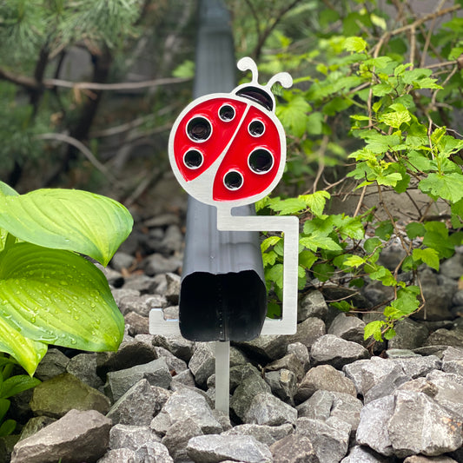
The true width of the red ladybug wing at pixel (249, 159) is 5.9cm.
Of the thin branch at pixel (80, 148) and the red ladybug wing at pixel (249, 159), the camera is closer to the red ladybug wing.
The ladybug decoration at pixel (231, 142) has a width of 12.6cm.
